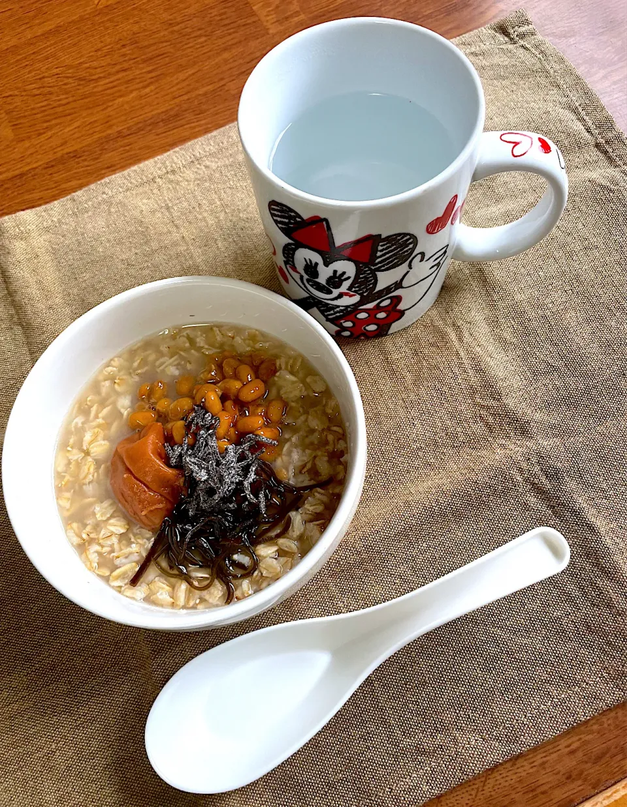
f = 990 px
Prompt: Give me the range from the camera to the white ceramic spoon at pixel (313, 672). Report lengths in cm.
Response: 33.0

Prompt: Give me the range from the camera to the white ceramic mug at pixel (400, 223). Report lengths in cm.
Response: 31.3

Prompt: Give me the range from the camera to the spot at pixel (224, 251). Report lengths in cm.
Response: 40.7

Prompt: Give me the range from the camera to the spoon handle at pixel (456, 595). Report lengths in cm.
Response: 31.9

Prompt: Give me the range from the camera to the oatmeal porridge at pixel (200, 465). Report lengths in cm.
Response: 33.2

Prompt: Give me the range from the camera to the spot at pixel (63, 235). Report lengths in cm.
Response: 41.5

